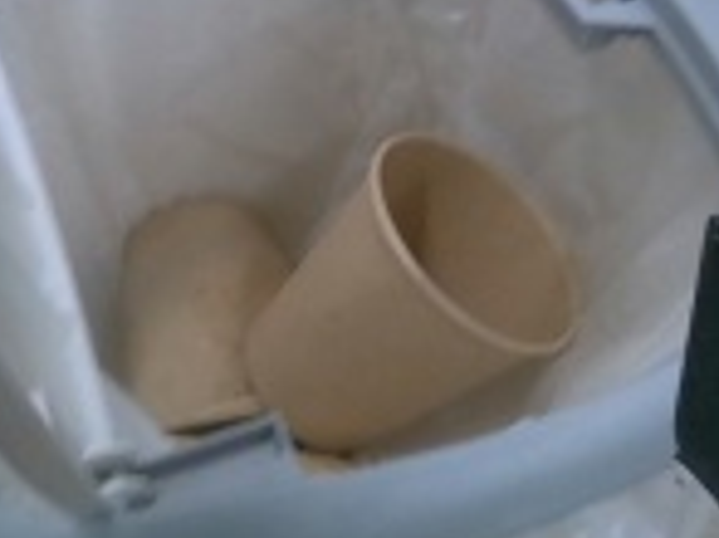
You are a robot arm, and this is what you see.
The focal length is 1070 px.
Input: Please tell me whether the spot at (452, 232) or the spot at (271, 471) is farther from the camera.
Output: the spot at (452, 232)
Input: Distance of the spot at (188, 364) from the lens?
Output: 33.7 cm
Input: More than 92 cm between the camera and the spot at (286, 266)? Return a boolean.
Output: false
Input: Quick one: the spot at (134, 2) or the spot at (520, 486), which is farther out from the camera?
Output: the spot at (134, 2)
Input: Say the depth of the spot at (105, 178).
Output: 34.3 cm
Input: For the log: distance between the spot at (271, 471) and the spot at (105, 178)?
Output: 20.9 cm
